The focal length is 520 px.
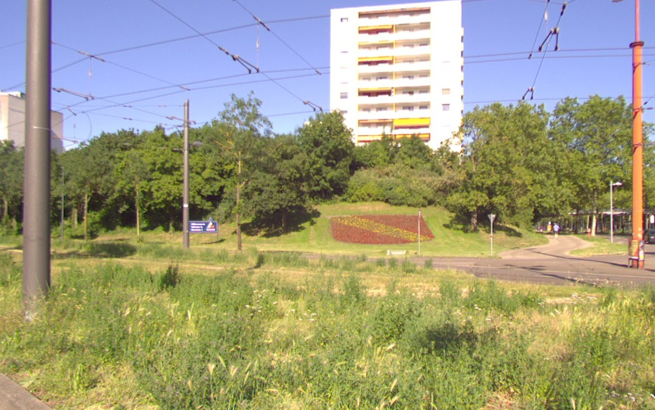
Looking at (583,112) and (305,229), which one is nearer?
(305,229)

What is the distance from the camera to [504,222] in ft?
183

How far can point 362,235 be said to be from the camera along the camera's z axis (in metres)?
45.1

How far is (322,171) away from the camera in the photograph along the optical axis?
171 ft

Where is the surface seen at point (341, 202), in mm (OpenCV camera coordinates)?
(1552, -275, 54819)

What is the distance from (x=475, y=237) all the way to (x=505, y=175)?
6.00 m

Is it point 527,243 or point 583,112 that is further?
point 583,112

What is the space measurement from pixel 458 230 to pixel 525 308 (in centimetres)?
3961

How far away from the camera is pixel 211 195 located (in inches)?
2197

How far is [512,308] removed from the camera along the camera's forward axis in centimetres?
818

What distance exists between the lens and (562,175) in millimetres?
67558

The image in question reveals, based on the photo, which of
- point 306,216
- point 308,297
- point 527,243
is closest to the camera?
point 308,297

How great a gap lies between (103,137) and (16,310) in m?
61.4

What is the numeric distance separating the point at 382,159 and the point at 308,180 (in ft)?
49.5

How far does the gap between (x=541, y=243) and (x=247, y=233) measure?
93.4 ft

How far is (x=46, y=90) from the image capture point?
7.43 m

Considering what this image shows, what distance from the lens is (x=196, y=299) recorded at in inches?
296

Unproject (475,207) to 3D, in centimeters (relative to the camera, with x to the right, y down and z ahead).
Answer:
(1377, 25, 4733)

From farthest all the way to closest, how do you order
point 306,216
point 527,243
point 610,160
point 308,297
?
point 610,160 > point 306,216 > point 527,243 > point 308,297

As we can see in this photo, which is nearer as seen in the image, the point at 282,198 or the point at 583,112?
the point at 282,198

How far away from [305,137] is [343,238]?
42.2 feet

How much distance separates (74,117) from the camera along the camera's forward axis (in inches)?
995

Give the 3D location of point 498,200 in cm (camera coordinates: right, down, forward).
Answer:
(1484, -37, 4404)
